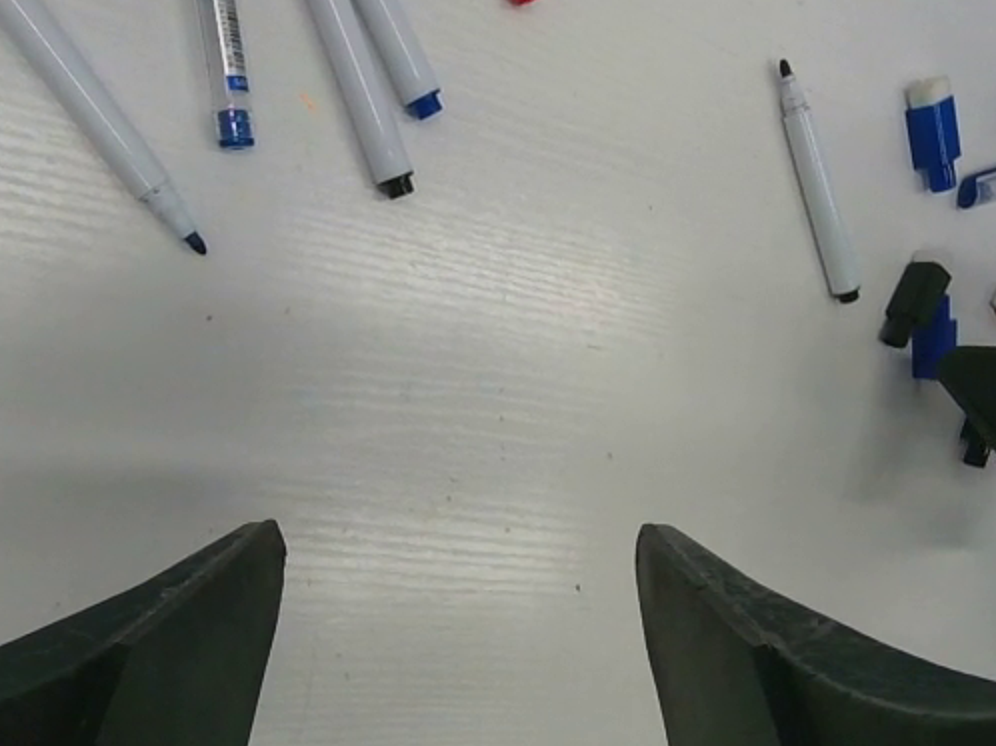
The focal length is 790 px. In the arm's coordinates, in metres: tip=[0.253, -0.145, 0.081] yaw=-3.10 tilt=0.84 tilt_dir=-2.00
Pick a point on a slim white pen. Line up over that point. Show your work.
Slim white pen: at (811, 167)
Spot straight below the gripper: (345, 474)
Error right in the picture ≈ 0.166 m
Error up in the picture ≈ 0.093 m
Picture right, in the arm's axes = (cos(yaw), sin(yaw)) = (cos(-3.10), sin(-3.10)) = (-0.999, -0.042)
Picture up, in the arm's axes = (-sin(yaw), cos(yaw)) = (0.042, -0.999)
Move = error right * picture right + error up * picture up = 0.166 * (-0.999, -0.042) + 0.093 * (0.042, -0.999) = (-0.162, -0.100) m
New position = tip + move = (0.253, -0.145) + (-0.162, -0.100) = (0.091, -0.245) m
Distance to move = sqrt((-0.162)^2 + (-0.100)^2) = 0.190 m
Already lined up (within 0.02 m)? 0.190 >= 0.02, so no
